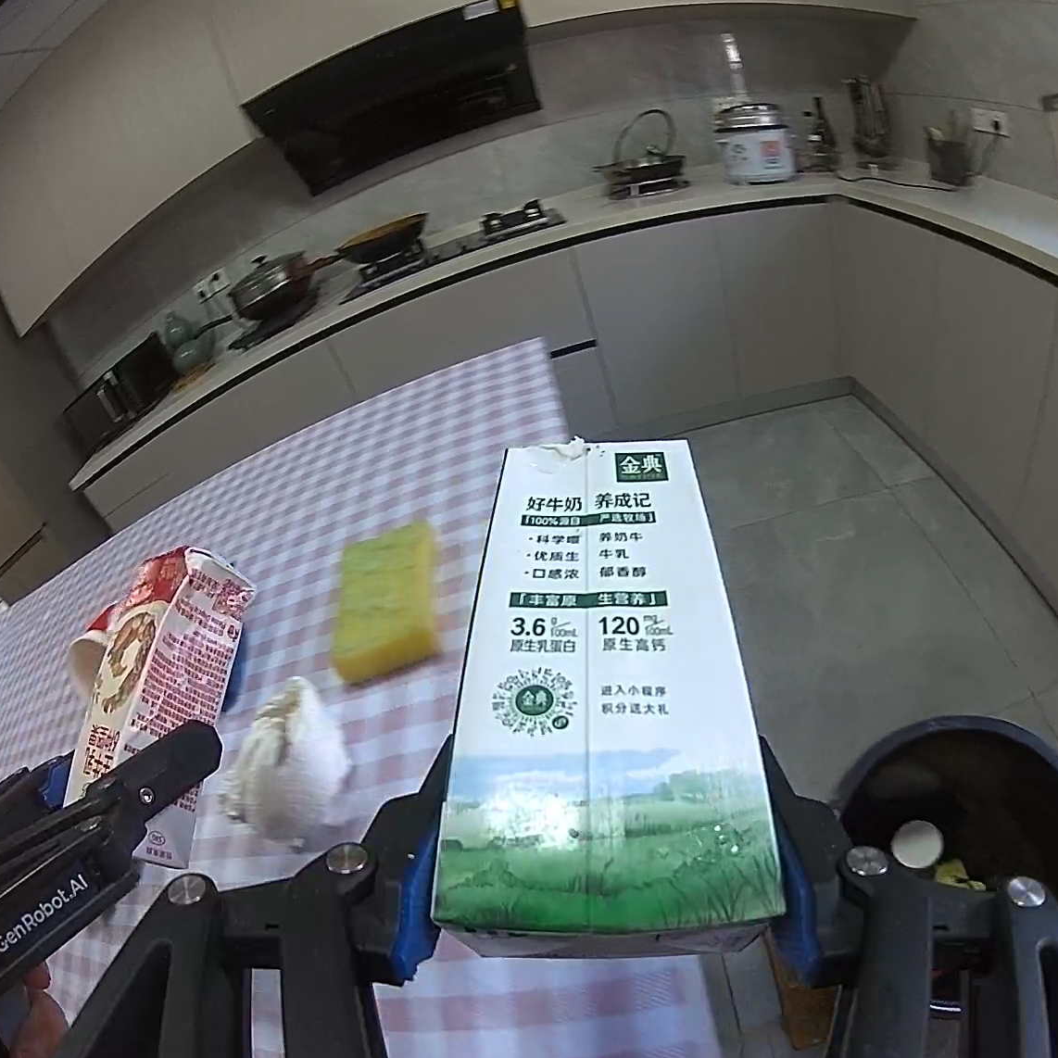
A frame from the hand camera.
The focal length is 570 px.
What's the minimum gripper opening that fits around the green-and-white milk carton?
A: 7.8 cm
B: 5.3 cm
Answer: B
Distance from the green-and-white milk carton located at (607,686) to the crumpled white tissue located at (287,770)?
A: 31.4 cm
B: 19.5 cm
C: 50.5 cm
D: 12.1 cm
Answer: B
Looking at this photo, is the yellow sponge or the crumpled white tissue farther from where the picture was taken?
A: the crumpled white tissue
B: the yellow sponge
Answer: B
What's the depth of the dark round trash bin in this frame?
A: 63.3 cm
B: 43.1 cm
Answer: B
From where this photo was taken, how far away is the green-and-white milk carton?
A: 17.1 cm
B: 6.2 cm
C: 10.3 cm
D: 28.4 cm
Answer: C
